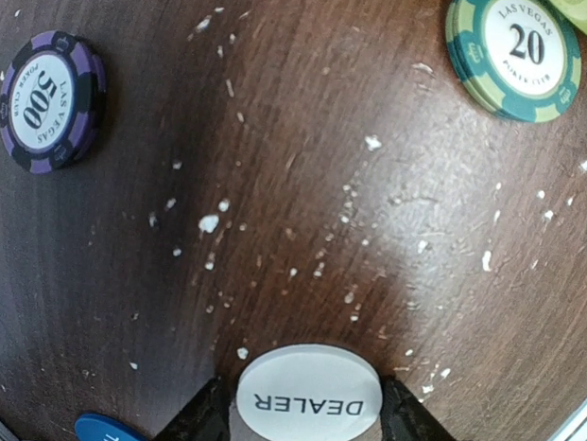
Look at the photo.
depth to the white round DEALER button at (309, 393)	8 cm
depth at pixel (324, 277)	8 cm
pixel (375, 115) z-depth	7 cm
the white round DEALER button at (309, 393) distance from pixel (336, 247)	4 cm
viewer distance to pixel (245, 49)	7 cm
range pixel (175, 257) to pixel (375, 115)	6 cm
